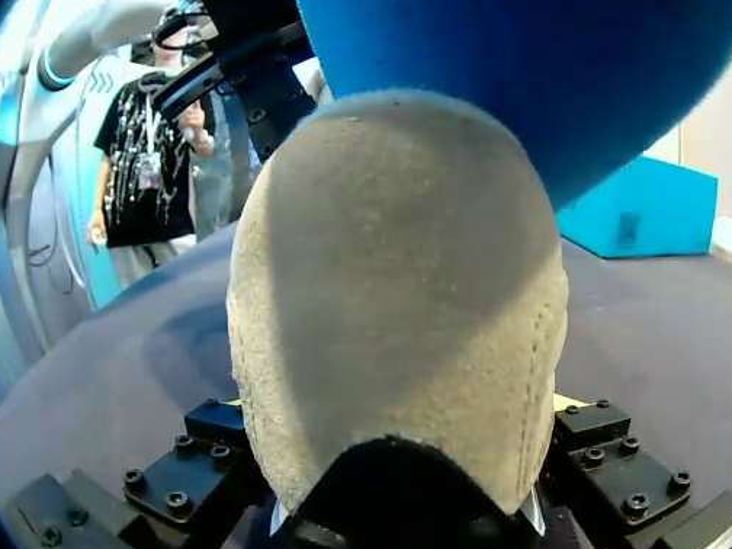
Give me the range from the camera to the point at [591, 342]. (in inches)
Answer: 6.3 inches
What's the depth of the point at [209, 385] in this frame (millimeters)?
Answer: 163 millimeters
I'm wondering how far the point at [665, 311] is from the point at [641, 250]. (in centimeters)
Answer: 17.3 centimeters
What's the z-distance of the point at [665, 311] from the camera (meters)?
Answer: 0.168 meters
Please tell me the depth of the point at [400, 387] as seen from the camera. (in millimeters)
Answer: 48 millimeters
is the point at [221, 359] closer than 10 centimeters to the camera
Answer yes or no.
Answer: no
